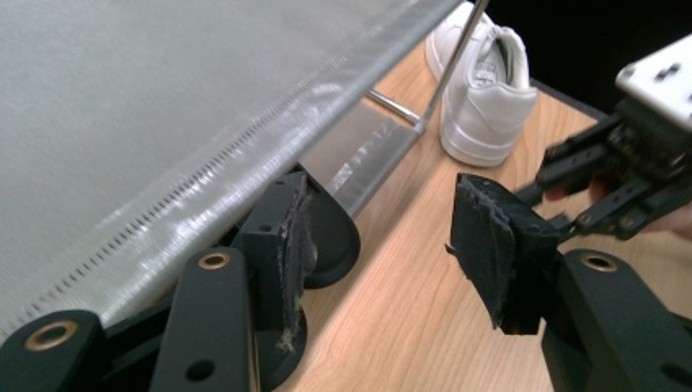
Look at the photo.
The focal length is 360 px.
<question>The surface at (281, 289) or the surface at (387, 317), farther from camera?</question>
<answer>surface at (387, 317)</answer>
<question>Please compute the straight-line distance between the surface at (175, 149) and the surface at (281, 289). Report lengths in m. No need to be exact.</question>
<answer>0.10</answer>
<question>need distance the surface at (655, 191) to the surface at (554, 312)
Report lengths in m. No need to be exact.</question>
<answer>0.23</answer>
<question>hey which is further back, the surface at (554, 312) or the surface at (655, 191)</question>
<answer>surface at (655, 191)</answer>
